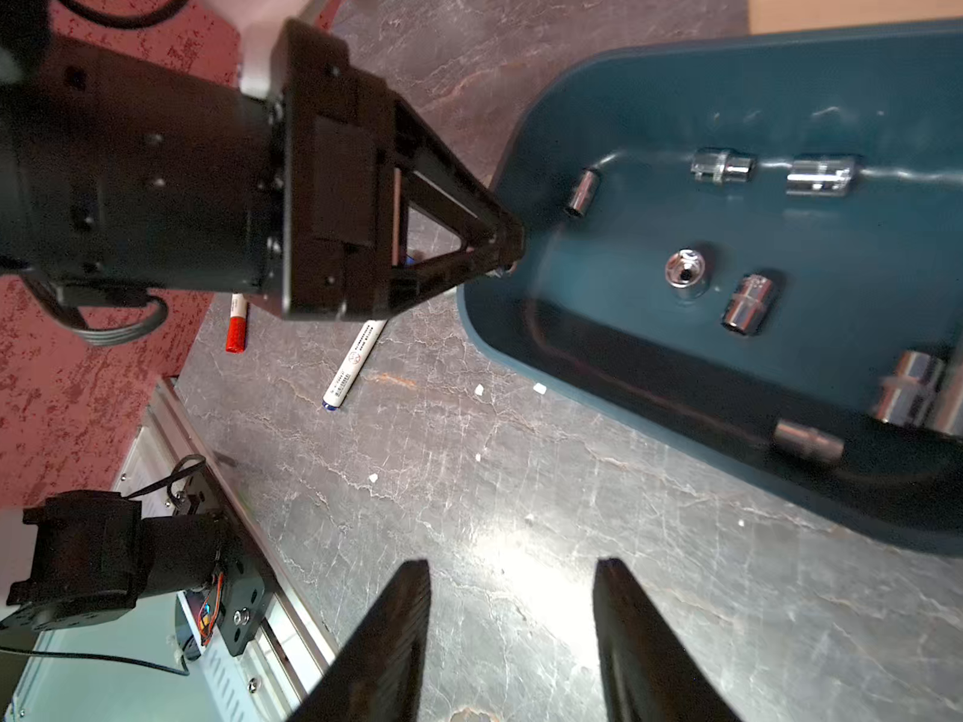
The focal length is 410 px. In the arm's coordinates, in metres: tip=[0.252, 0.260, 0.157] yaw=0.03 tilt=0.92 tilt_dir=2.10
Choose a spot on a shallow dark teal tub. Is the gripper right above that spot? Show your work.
Shallow dark teal tub: pixel (959, 103)
Going straight down, the gripper lands at: (654, 536)
Offset right in the picture: about 0.139 m
Offset up in the picture: about 0.154 m
Picture right, in the arm's axes = (cos(yaw), sin(yaw)) = (cos(0.03), sin(0.03)) = (1.000, 0.030)
Picture up, in the arm's axes = (-sin(yaw), cos(yaw)) = (-0.030, 1.000)
Move = offset right * picture right + offset up * picture up = 0.139 * (1.000, 0.030) + 0.154 * (-0.030, 1.000) = (0.134, 0.158) m
Goal = tip + move = (0.252, 0.260) + (0.134, 0.158) = (0.386, 0.418) m
Distance to move = sqrt(0.134^2 + 0.158^2) = 0.207 m
Lined up (within 0.02 m)? 0.207 >= 0.02, so no
